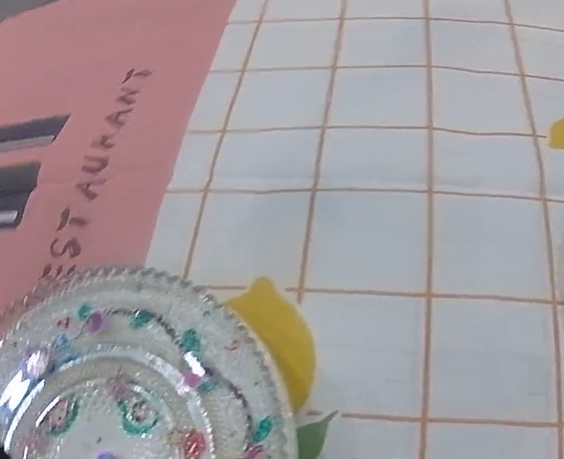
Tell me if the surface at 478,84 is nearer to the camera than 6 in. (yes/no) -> no
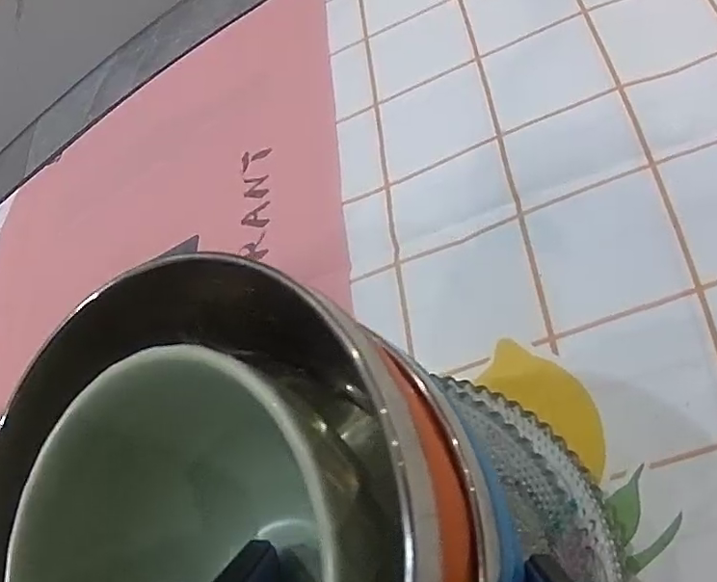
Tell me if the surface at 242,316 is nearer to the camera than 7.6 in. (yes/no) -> yes
